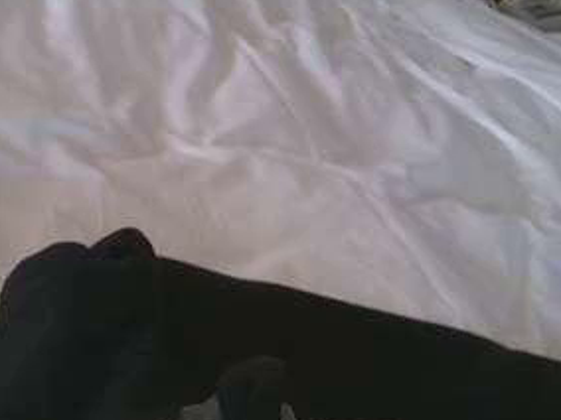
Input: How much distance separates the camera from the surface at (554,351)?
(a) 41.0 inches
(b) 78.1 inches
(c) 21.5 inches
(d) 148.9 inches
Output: c
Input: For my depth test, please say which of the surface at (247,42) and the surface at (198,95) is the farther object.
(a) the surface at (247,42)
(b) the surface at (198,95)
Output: a
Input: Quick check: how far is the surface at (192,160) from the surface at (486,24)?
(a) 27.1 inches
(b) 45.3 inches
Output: b
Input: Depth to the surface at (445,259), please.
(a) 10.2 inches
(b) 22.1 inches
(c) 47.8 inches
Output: b
